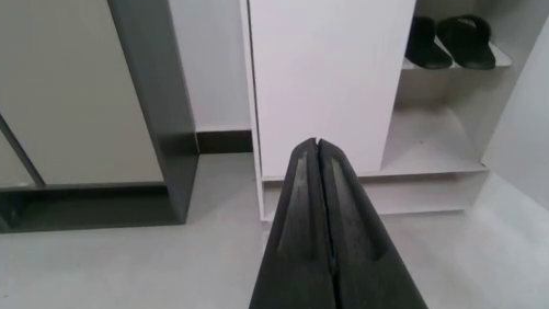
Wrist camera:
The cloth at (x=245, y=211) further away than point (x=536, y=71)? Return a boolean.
Not found.
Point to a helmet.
No helmet in this image.
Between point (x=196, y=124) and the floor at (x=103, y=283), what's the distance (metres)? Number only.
0.489
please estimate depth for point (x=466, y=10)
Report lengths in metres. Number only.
0.871
